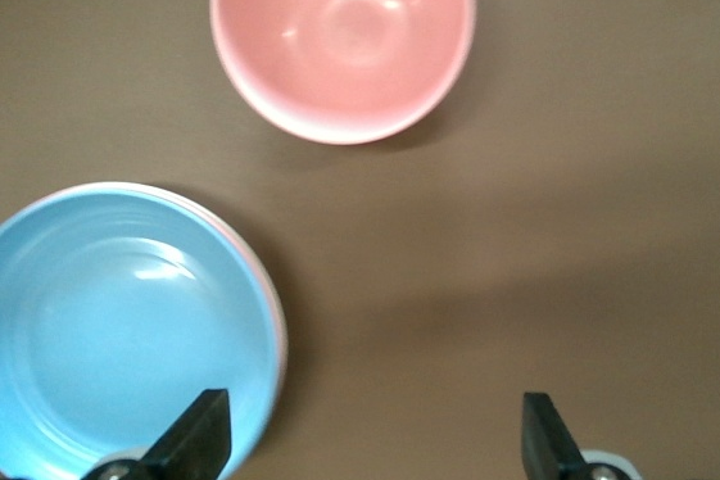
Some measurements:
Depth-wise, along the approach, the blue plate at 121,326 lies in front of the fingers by 16 centimeters.
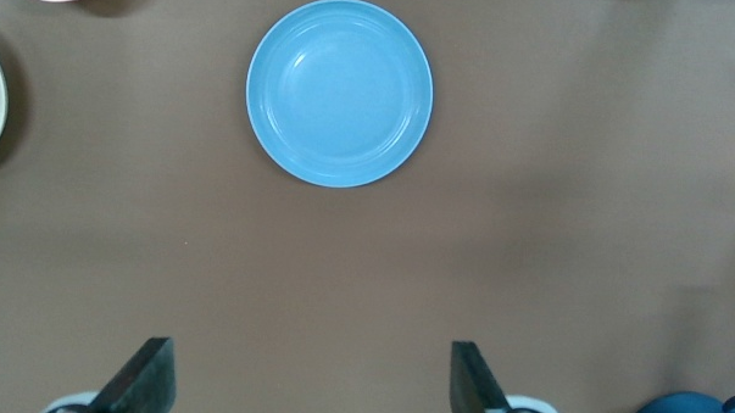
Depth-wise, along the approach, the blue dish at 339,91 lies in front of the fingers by 37 centimeters.
